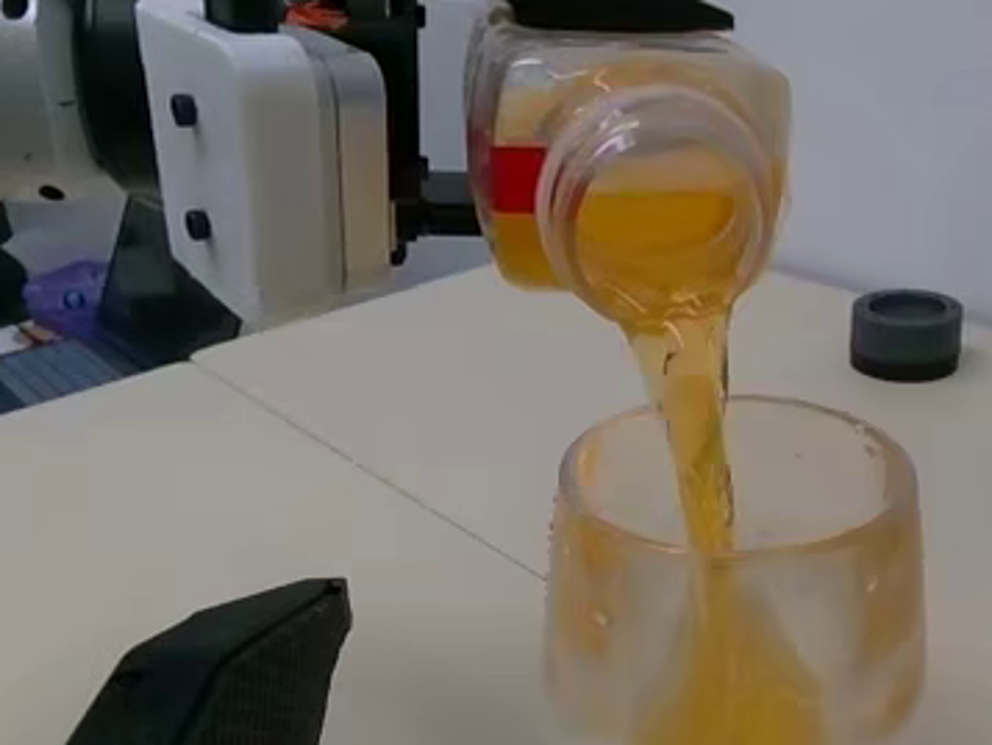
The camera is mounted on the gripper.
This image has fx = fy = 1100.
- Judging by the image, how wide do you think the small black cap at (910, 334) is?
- approximately 2.5 inches
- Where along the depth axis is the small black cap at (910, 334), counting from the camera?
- approximately 24.6 inches
